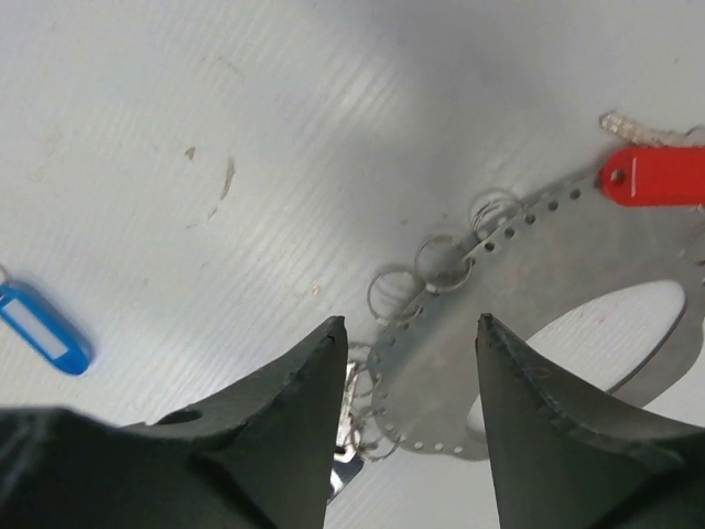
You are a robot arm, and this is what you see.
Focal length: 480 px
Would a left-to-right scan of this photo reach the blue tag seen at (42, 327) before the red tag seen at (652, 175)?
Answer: Yes
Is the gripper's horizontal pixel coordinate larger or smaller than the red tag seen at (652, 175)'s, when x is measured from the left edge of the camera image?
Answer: Smaller
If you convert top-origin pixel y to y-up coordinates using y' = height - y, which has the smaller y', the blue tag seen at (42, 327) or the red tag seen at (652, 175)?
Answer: The blue tag
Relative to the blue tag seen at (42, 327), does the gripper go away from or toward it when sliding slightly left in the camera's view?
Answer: Toward
